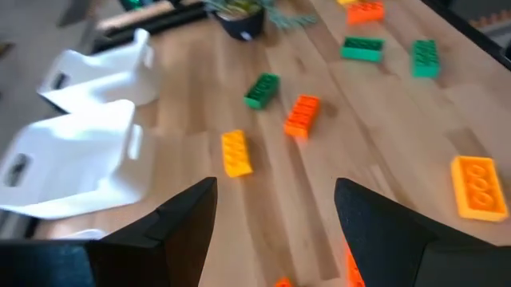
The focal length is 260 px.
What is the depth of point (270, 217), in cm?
30.9
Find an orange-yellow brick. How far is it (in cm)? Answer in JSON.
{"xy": [236, 163], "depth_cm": 34.4}
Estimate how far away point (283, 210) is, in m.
0.311
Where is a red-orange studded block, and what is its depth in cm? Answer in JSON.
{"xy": [300, 119], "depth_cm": 36.2}
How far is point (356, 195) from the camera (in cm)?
8.9
